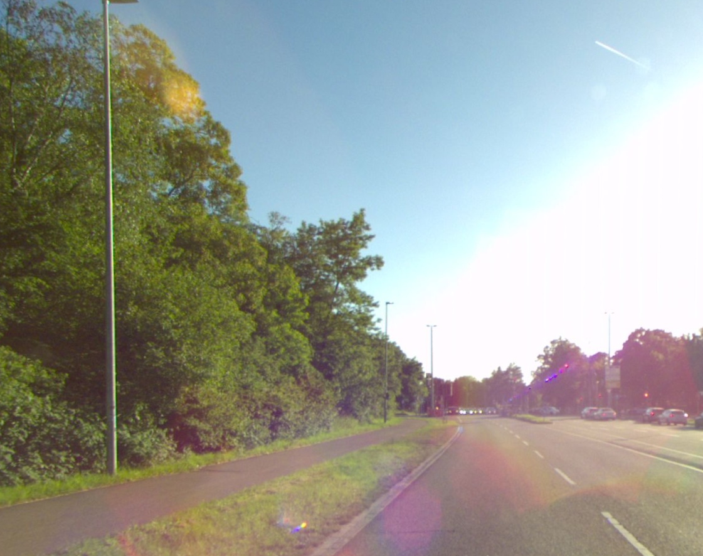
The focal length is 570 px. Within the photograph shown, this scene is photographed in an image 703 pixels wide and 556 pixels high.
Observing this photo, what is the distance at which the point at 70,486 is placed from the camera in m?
11.6

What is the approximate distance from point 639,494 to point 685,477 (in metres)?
2.69

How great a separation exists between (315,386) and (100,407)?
17486mm

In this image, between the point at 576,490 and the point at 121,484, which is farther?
the point at 121,484

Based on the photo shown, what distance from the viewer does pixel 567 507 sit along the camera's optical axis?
26.8ft

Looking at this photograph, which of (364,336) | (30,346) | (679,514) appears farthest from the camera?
(364,336)

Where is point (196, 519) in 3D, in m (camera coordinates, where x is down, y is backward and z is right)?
(3.79, -9.23, -2.37)

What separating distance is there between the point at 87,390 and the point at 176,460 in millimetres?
2979

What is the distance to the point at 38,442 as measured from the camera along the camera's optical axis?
12432 mm

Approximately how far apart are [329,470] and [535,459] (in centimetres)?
605

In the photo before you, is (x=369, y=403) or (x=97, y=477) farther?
(x=369, y=403)

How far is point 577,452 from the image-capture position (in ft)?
57.2

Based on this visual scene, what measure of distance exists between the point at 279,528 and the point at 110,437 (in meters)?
6.34

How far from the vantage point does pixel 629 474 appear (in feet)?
38.1

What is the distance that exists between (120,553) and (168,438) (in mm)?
9277

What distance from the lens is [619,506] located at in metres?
7.89

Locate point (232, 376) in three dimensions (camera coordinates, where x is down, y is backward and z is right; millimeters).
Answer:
(3419, -20714, -3809)

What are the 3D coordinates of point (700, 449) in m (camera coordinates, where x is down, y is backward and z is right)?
(5.60, -16.92, 11.95)

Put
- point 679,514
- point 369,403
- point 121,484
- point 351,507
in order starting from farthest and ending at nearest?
point 369,403 → point 121,484 → point 351,507 → point 679,514

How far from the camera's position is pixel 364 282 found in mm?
43777

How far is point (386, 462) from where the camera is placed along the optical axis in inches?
651

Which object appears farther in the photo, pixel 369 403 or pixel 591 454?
pixel 369 403

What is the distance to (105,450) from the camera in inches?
510
